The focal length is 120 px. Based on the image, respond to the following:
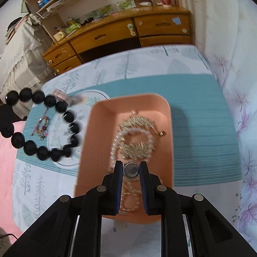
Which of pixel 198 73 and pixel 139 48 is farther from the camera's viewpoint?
pixel 139 48

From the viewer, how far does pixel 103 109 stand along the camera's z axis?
0.710 feet

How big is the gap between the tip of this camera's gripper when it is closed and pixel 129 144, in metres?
0.069

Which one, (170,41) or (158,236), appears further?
(170,41)

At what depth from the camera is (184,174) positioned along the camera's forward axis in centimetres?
15.4

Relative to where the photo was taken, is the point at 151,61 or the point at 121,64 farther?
the point at 121,64

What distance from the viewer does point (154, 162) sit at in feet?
0.566

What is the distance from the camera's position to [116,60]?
337 mm

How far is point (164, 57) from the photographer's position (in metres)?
0.284

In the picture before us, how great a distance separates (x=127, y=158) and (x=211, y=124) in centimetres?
15.2

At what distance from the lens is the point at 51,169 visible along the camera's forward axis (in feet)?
0.757

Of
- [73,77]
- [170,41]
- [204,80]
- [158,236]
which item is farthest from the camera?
[170,41]

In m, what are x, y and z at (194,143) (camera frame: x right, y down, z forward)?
(0.103, 0.023, 0.168)

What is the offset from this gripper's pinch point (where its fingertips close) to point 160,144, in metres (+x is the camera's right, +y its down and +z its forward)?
(0.047, -0.020, 0.056)

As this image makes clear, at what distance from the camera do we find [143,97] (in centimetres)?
18.8

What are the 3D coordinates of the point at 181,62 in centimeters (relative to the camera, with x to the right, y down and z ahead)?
(13.6, -17.4, 25.8)

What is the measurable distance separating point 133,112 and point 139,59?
0.191 m

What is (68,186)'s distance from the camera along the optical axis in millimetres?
199

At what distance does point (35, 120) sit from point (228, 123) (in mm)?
553

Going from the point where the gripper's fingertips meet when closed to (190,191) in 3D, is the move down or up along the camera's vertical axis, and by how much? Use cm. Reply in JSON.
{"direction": "down", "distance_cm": 4.4}

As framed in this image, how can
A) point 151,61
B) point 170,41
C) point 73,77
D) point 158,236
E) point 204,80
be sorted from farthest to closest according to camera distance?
point 170,41 → point 73,77 → point 151,61 → point 204,80 → point 158,236

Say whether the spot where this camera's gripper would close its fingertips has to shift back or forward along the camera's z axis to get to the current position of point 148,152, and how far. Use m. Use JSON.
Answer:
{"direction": "forward", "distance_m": 0.046}

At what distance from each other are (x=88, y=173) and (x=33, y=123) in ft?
1.155

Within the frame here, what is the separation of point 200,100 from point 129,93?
14.8cm

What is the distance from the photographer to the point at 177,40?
1.931ft

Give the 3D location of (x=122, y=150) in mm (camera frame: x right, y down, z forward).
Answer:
(-10, 35, 189)

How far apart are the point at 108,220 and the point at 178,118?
0.208 metres
